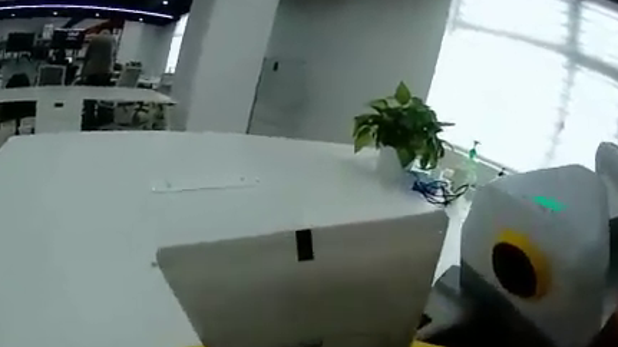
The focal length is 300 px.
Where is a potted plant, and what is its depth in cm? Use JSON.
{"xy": [403, 128], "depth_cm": 107.7}
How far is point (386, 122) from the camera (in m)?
1.12
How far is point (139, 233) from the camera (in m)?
0.40
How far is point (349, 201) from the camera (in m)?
0.77
